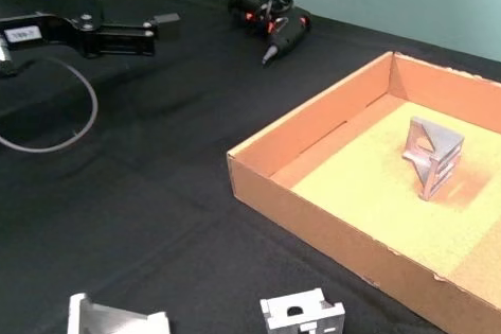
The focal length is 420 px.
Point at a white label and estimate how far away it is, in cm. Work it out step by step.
Position in the image: (22, 34)
Endpoints: (6, 37), (39, 31)
Size in the image = √((39 - 6)² + (37 - 31)²) = 34 px
Physical size ≈ 2.2 cm
Depth = focal length · physical size / size in the image = 420 · 2.2 / 34 = 27.2 cm
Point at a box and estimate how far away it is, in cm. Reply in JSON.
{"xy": [481, 258], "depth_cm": 25.2}
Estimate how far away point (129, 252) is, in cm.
27.4
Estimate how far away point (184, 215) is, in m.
0.296
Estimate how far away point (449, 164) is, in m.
0.289
